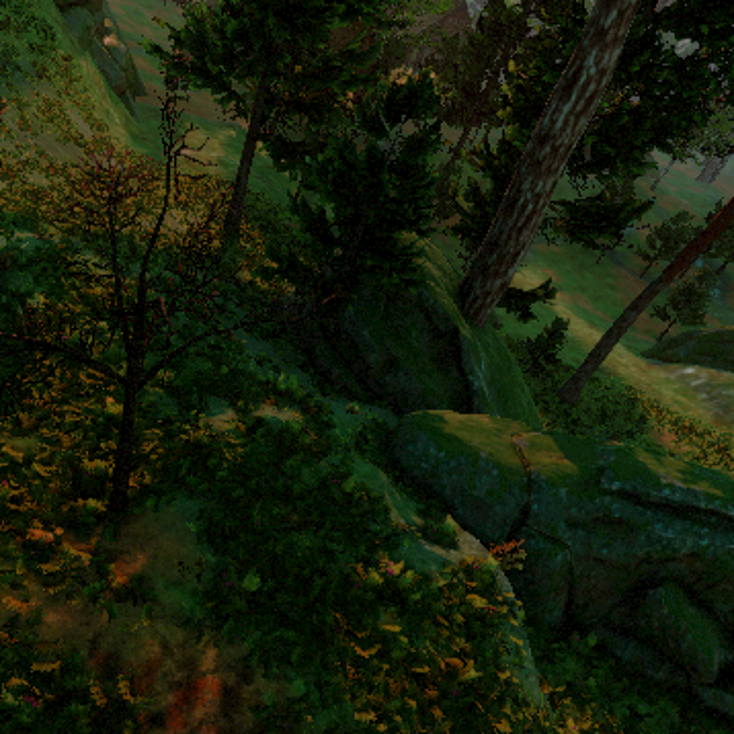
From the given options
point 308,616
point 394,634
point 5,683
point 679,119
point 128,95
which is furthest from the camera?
point 128,95

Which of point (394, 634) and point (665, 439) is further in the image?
point (665, 439)

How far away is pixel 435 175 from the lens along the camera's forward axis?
63.6 feet

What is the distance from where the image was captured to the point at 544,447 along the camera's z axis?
50.8 feet

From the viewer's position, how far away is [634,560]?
1407 centimetres

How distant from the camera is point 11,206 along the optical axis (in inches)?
744

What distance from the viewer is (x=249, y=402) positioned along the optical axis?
1306 cm

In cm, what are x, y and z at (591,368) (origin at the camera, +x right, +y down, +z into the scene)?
(1077, 22, 3352)

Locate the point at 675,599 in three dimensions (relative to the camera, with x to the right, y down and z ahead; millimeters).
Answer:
(6175, 4780, 13680)

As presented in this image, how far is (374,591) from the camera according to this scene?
935 cm

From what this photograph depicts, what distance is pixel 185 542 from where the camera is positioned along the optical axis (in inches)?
332

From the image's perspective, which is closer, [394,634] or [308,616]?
[308,616]

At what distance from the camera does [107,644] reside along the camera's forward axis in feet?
22.3

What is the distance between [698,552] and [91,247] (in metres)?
16.7

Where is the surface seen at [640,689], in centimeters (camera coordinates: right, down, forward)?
(531, 639, 1304)

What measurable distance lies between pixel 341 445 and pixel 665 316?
43.4 m

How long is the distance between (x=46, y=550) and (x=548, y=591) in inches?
405

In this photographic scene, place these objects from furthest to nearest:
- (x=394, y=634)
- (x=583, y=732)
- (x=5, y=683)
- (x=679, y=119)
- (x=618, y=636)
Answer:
1. (x=679, y=119)
2. (x=618, y=636)
3. (x=583, y=732)
4. (x=394, y=634)
5. (x=5, y=683)

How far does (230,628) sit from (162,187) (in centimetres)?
2925

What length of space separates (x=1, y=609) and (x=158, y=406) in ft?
17.0

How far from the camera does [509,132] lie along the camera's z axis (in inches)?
994

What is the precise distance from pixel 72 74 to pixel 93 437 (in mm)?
30763

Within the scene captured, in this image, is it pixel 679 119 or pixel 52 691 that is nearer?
pixel 52 691
